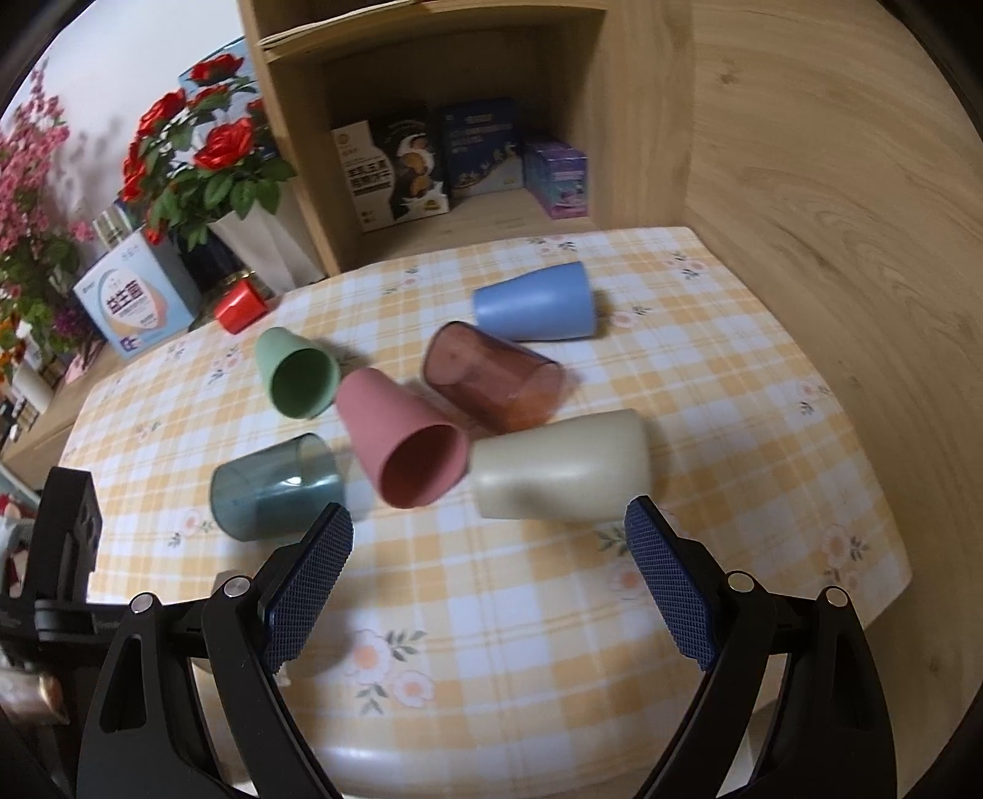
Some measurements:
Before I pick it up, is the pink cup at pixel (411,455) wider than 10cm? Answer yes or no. No
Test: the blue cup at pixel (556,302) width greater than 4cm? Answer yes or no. Yes
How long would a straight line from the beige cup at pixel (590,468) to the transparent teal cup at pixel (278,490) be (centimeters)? ~19.5cm
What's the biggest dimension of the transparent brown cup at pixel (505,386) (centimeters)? ~10.9cm
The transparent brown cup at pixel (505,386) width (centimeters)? ~6.0cm
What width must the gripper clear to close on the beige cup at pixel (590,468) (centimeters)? ~5.8cm
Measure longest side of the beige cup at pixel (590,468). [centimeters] ~10.2cm
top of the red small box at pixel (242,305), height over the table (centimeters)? ~5.5cm
